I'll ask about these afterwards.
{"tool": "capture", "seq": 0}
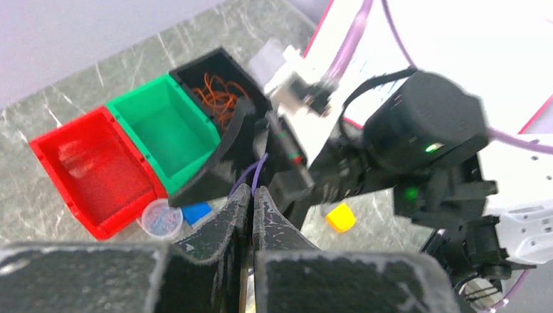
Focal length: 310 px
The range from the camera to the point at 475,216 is 10.7 inches.
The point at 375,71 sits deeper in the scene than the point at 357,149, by 13.5 inches.
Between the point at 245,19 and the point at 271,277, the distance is 31.8 inches.
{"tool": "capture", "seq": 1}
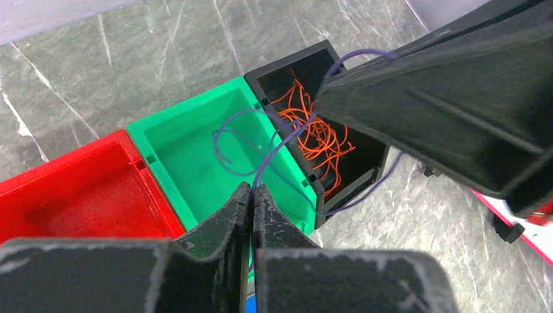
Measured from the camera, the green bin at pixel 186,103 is 10.9 inches away.
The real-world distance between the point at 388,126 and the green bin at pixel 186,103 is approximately 7.9 inches.
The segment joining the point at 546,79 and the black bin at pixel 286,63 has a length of 9.8 inches.
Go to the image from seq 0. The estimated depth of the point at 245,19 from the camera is 29.7 inches.
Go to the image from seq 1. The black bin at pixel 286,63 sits 12.9 inches from the camera.
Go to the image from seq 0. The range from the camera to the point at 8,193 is 18.8 inches.
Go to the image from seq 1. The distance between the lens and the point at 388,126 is 5.0 inches.
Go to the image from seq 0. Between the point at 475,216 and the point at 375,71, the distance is 15.4 inches.
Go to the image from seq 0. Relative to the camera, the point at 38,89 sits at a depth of 22.2 inches.
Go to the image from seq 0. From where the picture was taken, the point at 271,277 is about 1.3 inches away.
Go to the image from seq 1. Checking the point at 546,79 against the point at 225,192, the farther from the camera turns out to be the point at 225,192.
